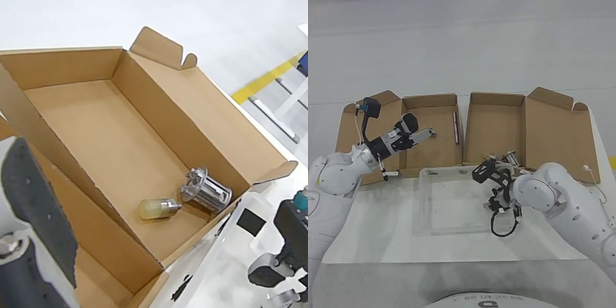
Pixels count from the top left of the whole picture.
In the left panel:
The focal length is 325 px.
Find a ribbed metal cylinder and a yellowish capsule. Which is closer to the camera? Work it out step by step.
Ribbed metal cylinder: pixel (205, 190), depth ≈ 45.2 cm
Yellowish capsule: pixel (157, 210), depth ≈ 40.9 cm
Comparison: 40.9 < 45.2
Closer: yellowish capsule
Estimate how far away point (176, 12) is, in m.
2.743
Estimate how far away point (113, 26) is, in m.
2.048
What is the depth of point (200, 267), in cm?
41.0
